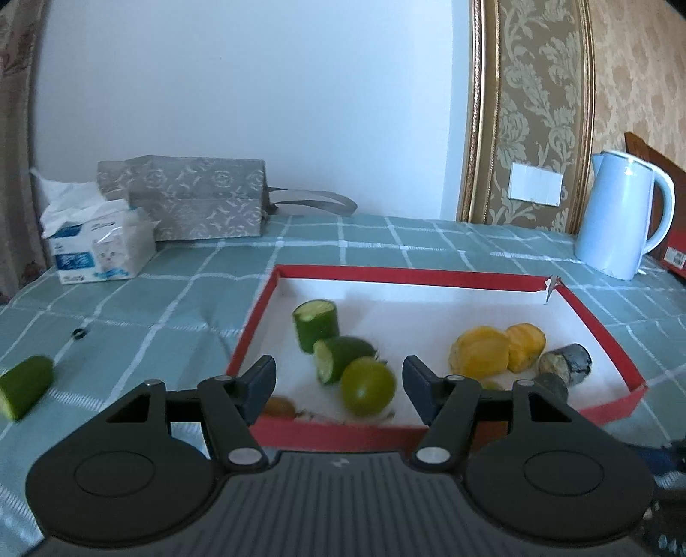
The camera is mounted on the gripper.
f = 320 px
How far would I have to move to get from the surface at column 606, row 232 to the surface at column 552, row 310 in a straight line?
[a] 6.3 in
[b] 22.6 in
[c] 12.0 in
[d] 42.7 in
[c]
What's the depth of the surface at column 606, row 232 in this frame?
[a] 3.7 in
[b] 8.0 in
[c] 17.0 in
[c]
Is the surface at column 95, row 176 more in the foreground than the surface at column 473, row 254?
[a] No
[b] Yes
[a]
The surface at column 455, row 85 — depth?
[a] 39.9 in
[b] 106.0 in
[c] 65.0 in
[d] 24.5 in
[d]
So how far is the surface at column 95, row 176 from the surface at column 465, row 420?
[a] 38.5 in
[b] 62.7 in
[a]
